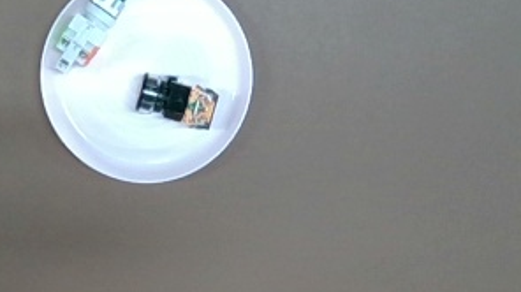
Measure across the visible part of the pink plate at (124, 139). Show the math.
True size ≈ 18.7 cm
Opposite edges: (39, 76), (254, 76)
Apparent size = 254 - 39 = 215 px
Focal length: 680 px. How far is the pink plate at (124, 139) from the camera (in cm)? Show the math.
Depth = focal length · true size / apparent size = 680 · 18.7 / 215 = 59.1 cm
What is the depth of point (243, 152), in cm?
62.2
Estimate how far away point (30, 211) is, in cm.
63.4
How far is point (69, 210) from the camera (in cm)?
63.4
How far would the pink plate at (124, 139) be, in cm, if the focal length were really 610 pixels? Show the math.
Depth = focal length · true size / apparent size = 610 · 18.7 / 215 = 53.1 cm
